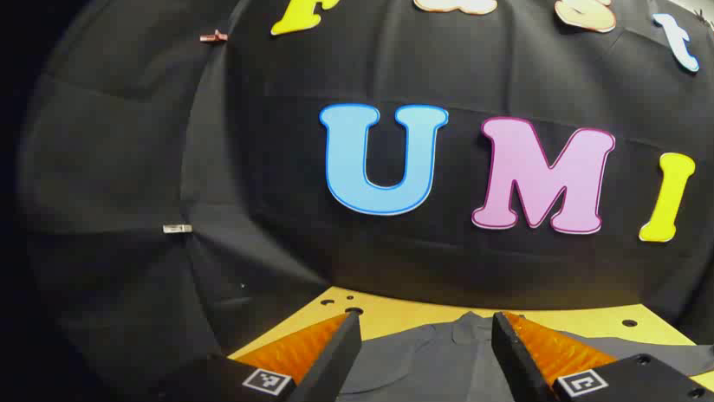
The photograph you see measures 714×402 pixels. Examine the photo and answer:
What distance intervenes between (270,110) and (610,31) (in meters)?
1.011

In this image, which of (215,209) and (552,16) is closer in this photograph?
(552,16)

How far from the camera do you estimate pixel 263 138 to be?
82.0 cm

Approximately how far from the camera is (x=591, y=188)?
48.5 cm

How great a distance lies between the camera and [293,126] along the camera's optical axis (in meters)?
0.769

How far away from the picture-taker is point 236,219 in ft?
2.884

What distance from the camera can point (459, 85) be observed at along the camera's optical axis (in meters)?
0.569

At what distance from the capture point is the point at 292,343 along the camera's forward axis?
0.119 meters

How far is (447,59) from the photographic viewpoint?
1.853 ft

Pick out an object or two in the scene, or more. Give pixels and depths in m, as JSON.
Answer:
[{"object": "black cloth wall", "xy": [481, 91], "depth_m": 0.552}, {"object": "dark grey long-sleeved garment", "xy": [429, 394], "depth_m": 0.333}, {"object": "yellow table", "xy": [394, 312], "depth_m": 0.703}]

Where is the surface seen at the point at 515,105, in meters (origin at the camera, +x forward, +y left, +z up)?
(0.524, -0.351, 0.254)

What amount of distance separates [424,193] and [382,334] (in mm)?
403

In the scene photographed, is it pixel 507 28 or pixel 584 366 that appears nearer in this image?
pixel 584 366

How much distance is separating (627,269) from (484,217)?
0.486 metres

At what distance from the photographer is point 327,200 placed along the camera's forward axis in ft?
2.558

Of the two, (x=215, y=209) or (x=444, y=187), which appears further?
(x=215, y=209)

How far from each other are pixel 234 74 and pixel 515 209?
39.84 inches

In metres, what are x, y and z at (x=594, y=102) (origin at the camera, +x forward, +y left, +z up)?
(0.434, -0.542, 0.270)
